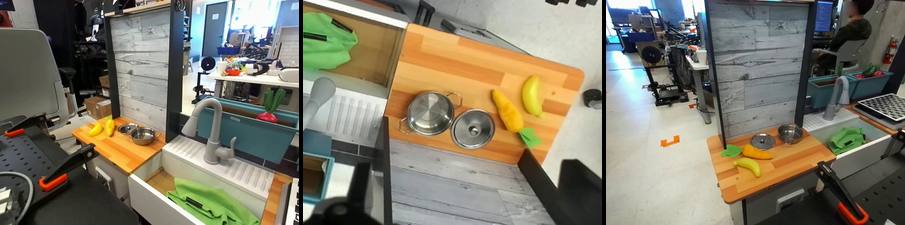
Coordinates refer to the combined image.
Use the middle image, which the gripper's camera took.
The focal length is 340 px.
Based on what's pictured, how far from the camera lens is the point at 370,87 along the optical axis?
75.9cm

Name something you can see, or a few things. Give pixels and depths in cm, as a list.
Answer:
- yellow banana toy (532, 96): 77.5 cm
- steel lid (472, 128): 79.0 cm

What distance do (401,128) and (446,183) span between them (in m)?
0.16

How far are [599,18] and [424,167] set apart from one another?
104.0 cm

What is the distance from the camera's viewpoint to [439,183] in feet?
2.18

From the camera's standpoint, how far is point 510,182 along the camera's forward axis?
0.77m

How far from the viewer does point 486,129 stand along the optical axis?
31.16 inches

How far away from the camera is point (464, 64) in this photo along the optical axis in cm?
72.2

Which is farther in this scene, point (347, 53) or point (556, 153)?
point (556, 153)

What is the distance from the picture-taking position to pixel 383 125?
71.1 cm

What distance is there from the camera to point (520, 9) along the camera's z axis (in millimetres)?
1342

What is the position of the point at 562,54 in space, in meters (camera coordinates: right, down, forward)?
(0.428, -0.226, 1.445)

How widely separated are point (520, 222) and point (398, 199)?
233mm

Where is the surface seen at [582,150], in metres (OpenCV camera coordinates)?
(0.585, 0.175, 1.642)

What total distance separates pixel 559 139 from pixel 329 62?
1.15m

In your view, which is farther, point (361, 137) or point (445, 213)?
point (361, 137)

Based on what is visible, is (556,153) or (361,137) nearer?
(361,137)

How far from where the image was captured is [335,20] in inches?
28.66
